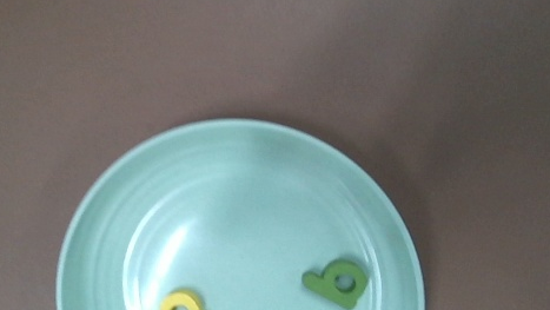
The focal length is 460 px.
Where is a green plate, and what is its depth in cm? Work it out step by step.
Position in the image: (223, 208)
Edges: (57, 289), (423, 289)
Span in pixels = 423 - 57 = 366 px
True span ≈ 19.7 cm
Depth = focal length · true span / span in pixels = 460 · 19.7 / 366 = 24.8 cm
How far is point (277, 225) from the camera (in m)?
0.259
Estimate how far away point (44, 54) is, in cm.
27.5
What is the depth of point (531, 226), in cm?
24.4
